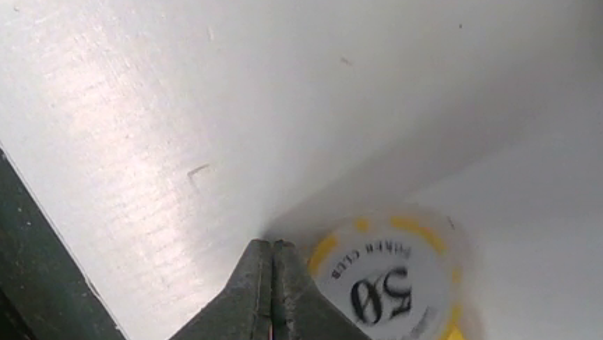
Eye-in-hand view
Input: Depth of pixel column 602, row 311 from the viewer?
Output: Approx. 16.0 cm.
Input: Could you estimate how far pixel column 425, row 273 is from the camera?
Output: Approx. 15.5 cm.
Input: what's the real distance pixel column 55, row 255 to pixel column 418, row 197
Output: Approx. 10.1 cm.
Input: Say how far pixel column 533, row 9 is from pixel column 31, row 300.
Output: Approx. 15.3 cm.
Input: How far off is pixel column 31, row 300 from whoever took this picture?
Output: Approx. 17.1 cm.
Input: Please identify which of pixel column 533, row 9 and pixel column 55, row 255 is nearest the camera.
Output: Pixel column 533, row 9.
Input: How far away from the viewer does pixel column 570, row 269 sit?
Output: Approx. 15.6 cm.
